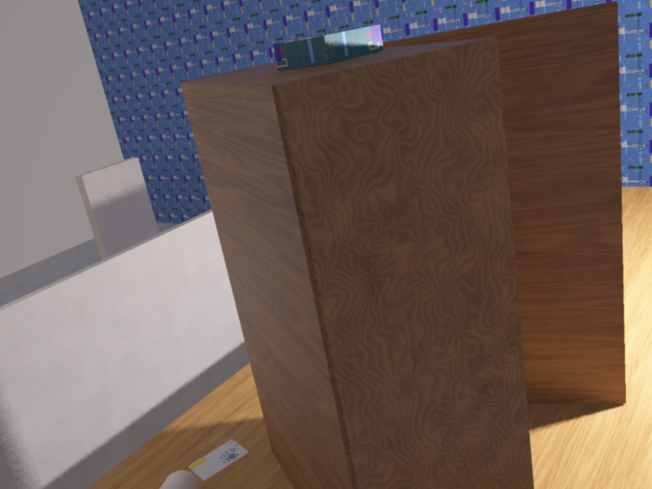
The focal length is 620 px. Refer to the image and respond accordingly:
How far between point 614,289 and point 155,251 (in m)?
0.92

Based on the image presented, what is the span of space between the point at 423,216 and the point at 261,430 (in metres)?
0.65

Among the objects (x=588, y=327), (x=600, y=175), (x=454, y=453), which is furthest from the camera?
(x=588, y=327)

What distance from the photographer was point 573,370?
3.144 ft

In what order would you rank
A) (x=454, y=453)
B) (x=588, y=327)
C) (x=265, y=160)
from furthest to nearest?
(x=588, y=327), (x=454, y=453), (x=265, y=160)

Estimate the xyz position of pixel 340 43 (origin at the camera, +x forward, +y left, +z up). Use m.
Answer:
(0.605, -0.014, 0.197)

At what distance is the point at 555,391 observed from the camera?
979 millimetres

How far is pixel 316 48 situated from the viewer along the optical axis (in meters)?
0.60

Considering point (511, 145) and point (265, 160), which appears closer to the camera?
point (265, 160)

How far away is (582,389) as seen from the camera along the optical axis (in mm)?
966

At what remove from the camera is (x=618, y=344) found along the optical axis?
92.4 centimetres

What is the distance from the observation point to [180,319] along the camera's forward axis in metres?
1.43

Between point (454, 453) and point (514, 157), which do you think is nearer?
point (454, 453)

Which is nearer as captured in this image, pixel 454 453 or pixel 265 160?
pixel 265 160

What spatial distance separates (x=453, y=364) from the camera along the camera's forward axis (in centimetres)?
59.8

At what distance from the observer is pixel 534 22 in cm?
79.5

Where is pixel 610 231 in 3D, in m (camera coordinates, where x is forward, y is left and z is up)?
(0.867, -0.398, 0.019)

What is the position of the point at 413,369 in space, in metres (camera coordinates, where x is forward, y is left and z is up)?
(0.581, -0.082, -0.118)

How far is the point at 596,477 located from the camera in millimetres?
829

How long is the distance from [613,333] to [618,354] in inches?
1.48

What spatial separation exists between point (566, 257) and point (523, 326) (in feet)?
0.42

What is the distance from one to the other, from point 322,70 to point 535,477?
63.7 centimetres

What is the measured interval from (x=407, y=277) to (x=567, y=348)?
0.51m
